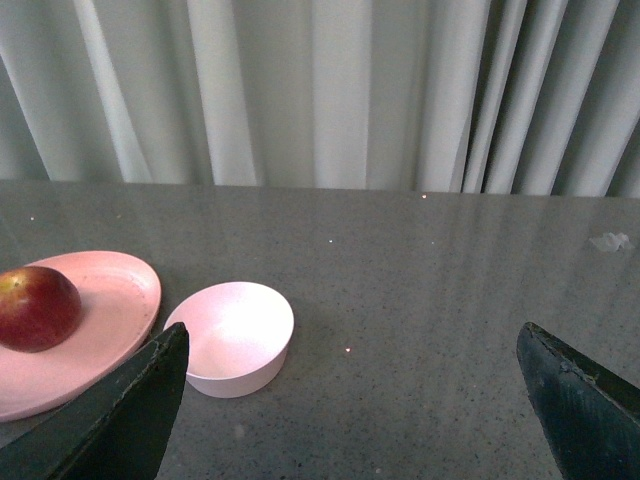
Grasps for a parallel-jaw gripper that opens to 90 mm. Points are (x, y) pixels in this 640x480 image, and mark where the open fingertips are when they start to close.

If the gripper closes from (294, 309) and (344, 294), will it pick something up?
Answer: No

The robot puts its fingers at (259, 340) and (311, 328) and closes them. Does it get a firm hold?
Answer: Yes

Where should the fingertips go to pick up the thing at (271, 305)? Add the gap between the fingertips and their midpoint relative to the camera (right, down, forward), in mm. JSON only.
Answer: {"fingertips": [[251, 328], [302, 310]], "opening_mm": 57, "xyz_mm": [-44, 77, 414]}

